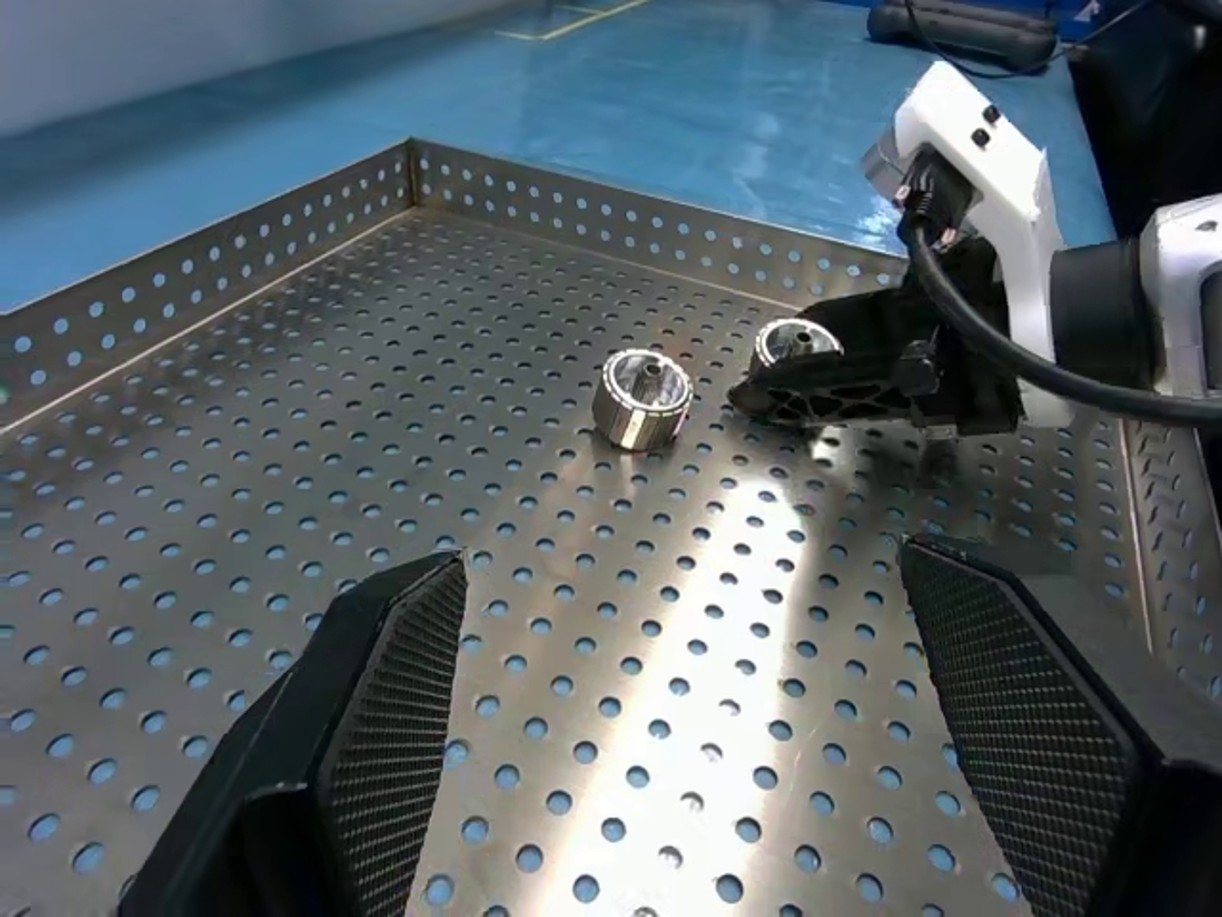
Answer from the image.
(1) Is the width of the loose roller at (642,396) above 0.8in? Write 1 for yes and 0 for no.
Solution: 1
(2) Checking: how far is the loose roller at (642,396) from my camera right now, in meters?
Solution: 0.295m
